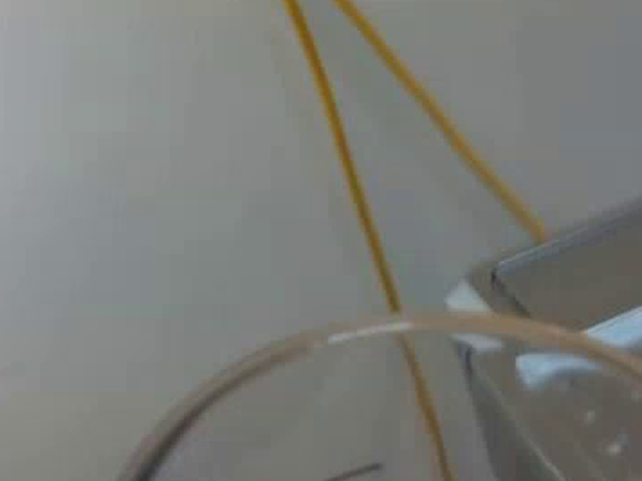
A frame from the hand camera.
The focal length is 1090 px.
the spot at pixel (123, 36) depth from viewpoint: 0.972 m
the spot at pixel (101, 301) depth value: 1.054 m
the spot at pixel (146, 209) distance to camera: 1.032 m
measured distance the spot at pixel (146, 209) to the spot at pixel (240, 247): 0.096 m
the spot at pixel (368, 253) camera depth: 1.106 m
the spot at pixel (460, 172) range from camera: 1.091 m
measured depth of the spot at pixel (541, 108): 1.090 m
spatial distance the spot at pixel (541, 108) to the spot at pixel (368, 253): 0.224 m
